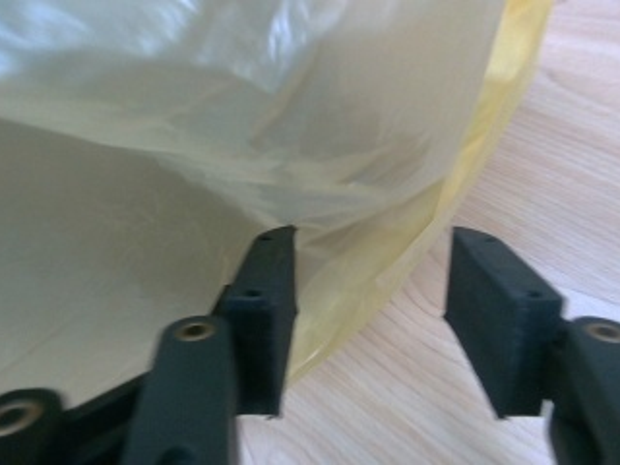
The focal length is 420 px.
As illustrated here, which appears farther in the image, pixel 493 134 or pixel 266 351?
pixel 493 134

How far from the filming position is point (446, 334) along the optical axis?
0.581 ft

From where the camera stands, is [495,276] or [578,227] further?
[578,227]

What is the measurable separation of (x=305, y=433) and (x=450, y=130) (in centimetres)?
15.6

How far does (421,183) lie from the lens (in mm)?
202

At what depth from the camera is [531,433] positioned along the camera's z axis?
151 mm

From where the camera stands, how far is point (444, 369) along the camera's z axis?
0.17m

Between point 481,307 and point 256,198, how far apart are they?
0.499 feet

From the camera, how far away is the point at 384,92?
211 millimetres

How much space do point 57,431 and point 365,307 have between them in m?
0.15

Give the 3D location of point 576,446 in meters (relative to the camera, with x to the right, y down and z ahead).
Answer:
(0.039, 0.032, 0.059)

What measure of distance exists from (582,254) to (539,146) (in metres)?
0.06

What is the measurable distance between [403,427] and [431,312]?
0.159ft

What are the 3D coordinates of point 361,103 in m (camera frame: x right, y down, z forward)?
(0.026, -0.065, 0.213)

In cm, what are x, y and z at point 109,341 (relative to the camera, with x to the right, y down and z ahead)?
(-10.0, 5.5, 21.6)

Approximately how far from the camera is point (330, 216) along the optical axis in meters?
0.20

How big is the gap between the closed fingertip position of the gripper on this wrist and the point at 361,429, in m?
0.10

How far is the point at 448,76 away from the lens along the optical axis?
0.20 meters

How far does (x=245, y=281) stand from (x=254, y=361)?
0.049ft

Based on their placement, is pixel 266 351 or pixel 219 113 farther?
pixel 219 113

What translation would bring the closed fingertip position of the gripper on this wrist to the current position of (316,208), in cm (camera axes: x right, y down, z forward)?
(-1.2, -1.8, 9.5)

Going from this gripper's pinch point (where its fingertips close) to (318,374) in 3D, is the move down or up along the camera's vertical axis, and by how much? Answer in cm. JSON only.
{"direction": "down", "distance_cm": 5.8}

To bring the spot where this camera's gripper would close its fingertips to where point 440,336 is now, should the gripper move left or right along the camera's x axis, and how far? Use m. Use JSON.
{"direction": "right", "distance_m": 0.040}

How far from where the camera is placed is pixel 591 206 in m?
0.17

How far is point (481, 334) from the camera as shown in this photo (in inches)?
3.17
